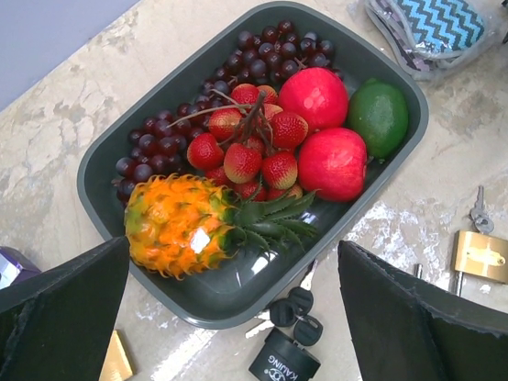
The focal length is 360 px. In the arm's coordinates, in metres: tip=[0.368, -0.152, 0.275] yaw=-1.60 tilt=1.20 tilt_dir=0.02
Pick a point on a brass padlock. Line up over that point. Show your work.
Brass padlock: at (482, 255)
Spot straight below the gripper: (264, 290)
Gap right in the image ≈ 0.226 m
Gap up in the image ≈ 0.037 m
Image right, in the arm's axes = (cos(yaw), sin(yaw)) = (cos(-1.60), sin(-1.60)) = (-0.029, -1.000)
Image up, in the arm's axes = (-sin(yaw), cos(yaw)) = (1.000, -0.029)
Move = gap right * image right + gap up * image up = 0.226 * (-0.029, -1.000) + 0.037 * (1.000, -0.029) = (0.030, -0.227) m
New position = tip + move = (0.368, -0.152) + (0.030, -0.227) = (0.398, -0.379) m
Length of the move = sqrt(0.030^2 + (-0.227)^2) = 0.229 m
Lined up already (within 0.02 m)? 0.229 >= 0.02, so no
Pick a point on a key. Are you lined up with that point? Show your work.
Key: at (307, 331)
Spot straight below the gripper: (264, 290)
Gap right in the image ≈ 0.040 m
Gap up in the image ≈ -0.037 m
Image right, in the arm's axes = (cos(yaw), sin(yaw)) = (cos(-1.60), sin(-1.60)) = (-0.029, -1.000)
Image up, in the arm's axes = (-sin(yaw), cos(yaw)) = (1.000, -0.029)
Move = gap right * image right + gap up * image up = 0.040 * (-0.029, -1.000) + (-0.037) * (1.000, -0.029) = (-0.038, -0.039) m
New position = tip + move = (0.368, -0.152) + (-0.038, -0.039) = (0.330, -0.191) m
Length of the move = sqrt((-0.038)^2 + (-0.039)^2) = 0.054 m
Lined up (within 0.02 m)? 0.054 >= 0.02, so no
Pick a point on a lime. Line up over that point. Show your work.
Lime: at (379, 113)
Spot straight below the gripper: (264, 290)
Gap right in the image ≈ 0.125 m
Gap up in the image ≈ 0.180 m
Image right, in the arm's axes = (cos(yaw), sin(yaw)) = (cos(-1.60), sin(-1.60)) = (-0.029, -1.000)
Image up, in the arm's axes = (-sin(yaw), cos(yaw)) = (1.000, -0.029)
Move = gap right * image right + gap up * image up = 0.125 * (-0.029, -1.000) + 0.180 * (1.000, -0.029) = (0.176, -0.130) m
New position = tip + move = (0.368, -0.152) + (0.176, -0.130) = (0.544, -0.282) m
Length of the move = sqrt(0.176^2 + (-0.130)^2) = 0.219 m
Lined up already (within 0.02 m)? 0.219 >= 0.02, so no
